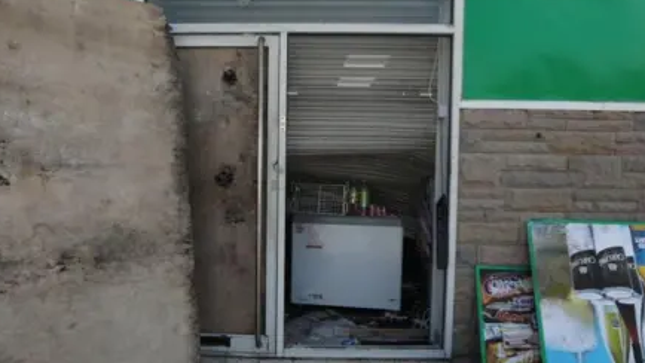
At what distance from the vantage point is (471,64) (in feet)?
13.5

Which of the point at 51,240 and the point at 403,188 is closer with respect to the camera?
the point at 51,240

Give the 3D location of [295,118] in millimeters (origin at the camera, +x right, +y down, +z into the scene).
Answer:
(-194, -444, 4364)

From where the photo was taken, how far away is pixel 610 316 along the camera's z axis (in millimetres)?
3940

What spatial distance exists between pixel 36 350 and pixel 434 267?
2.55 meters

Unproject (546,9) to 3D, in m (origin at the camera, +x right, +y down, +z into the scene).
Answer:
(1.45, -1.12, 4.09)

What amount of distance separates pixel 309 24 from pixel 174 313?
6.66ft

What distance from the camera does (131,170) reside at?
350 centimetres

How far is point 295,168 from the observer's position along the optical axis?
4445 mm

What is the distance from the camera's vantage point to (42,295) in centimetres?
321

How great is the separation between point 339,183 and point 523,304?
1.47 metres

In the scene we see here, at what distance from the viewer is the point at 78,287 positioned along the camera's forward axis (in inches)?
131

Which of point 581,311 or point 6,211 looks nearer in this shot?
point 6,211

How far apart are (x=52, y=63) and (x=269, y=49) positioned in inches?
56.3

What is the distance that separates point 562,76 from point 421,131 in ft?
3.20

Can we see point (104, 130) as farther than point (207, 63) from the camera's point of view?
No

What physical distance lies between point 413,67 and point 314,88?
0.70 metres

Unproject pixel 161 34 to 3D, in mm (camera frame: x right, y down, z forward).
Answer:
(-968, -879, 3687)

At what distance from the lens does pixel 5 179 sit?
311 centimetres

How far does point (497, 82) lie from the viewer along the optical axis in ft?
13.5

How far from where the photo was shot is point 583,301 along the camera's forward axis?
3.97m
